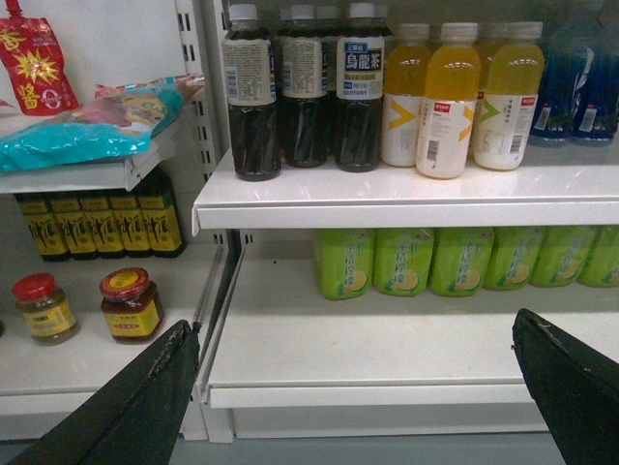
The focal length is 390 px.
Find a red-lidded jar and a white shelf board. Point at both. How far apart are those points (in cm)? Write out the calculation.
Red-lidded jar: at (132, 307), depth ~ 60.2 cm
White shelf board: at (295, 348), depth ~ 63.2 cm
Difference in the image plane ~ 26.1 cm
Depth difference = 63.2 - 60.2 = 3.0 cm
Distance = sqrt(difference in the image plane**2 + depth difference**2) = sqrt(26.1**2 + 3.0**2) = 26.3 cm
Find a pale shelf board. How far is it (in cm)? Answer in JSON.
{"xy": [123, 171], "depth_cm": 44.3}
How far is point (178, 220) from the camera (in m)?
0.859
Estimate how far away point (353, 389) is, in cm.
56.9
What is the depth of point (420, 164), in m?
0.535
